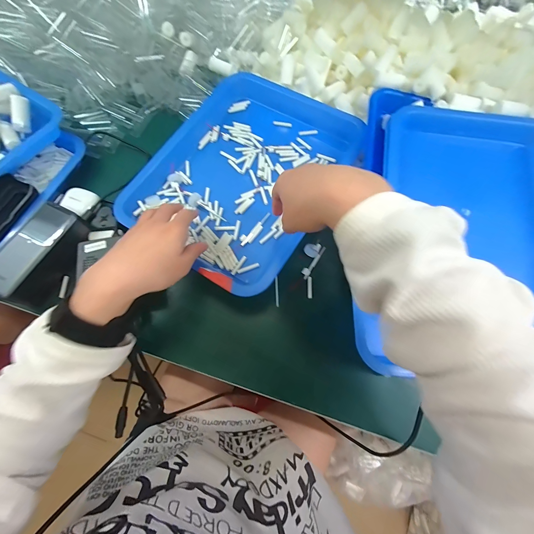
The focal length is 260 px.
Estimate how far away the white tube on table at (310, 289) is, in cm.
35.9
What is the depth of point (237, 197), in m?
0.369
